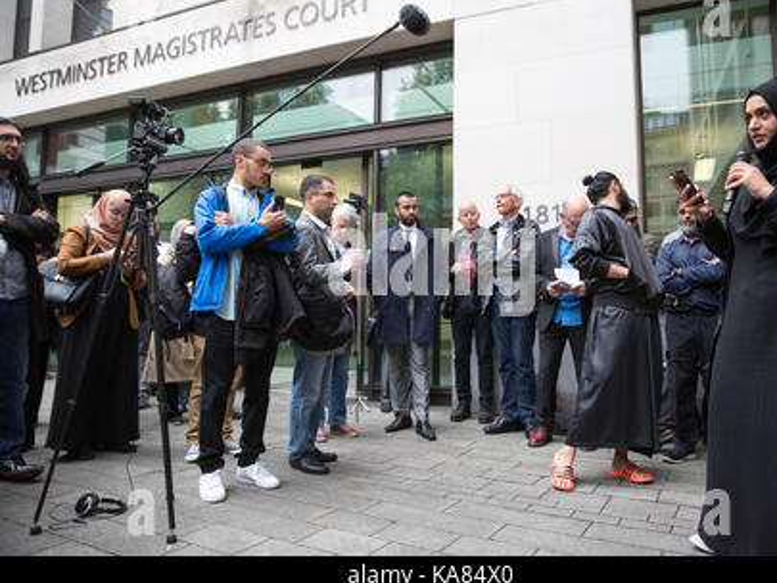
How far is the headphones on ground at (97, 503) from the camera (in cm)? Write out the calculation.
Opposite edges: (74, 508), (126, 504)
True span ≈ 28.1 cm
Span in the image = √((126 − 74)² + (508 − 504)²) = 52 px
Focal length ≈ 520 px
Distance = focal length × true span / span in the image = 520 × 28.1 / 52 = 281.0 cm
